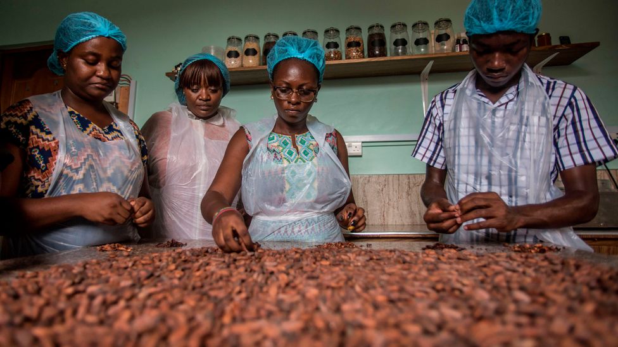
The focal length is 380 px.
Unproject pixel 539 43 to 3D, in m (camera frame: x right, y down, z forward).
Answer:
(1.50, -0.85, 2.50)

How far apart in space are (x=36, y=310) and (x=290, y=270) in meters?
0.48

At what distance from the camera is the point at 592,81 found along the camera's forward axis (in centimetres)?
264

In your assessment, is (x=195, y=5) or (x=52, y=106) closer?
(x=52, y=106)

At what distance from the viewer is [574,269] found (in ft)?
2.75

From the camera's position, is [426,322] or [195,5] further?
[195,5]

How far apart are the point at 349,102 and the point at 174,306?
2420 mm

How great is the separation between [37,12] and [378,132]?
10.7ft

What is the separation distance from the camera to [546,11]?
2.71 metres

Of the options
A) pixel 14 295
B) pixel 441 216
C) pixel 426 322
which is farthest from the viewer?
pixel 441 216

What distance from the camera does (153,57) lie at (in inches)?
128

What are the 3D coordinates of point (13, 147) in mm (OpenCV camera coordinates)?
(-910, -80, 1179)

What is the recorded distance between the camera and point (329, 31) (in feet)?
9.00

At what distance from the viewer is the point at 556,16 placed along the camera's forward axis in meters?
2.69

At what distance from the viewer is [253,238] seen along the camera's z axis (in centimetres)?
153

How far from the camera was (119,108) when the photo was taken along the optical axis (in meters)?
3.21

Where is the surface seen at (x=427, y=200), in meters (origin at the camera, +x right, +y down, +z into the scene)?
(0.44, 0.10, 1.43)

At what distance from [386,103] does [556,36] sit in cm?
124

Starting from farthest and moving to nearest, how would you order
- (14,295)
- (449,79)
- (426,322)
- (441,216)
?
1. (449,79)
2. (441,216)
3. (14,295)
4. (426,322)

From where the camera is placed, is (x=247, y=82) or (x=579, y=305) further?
(x=247, y=82)

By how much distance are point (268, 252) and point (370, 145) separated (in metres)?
1.88

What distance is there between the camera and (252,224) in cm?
156

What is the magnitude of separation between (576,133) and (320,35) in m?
2.10
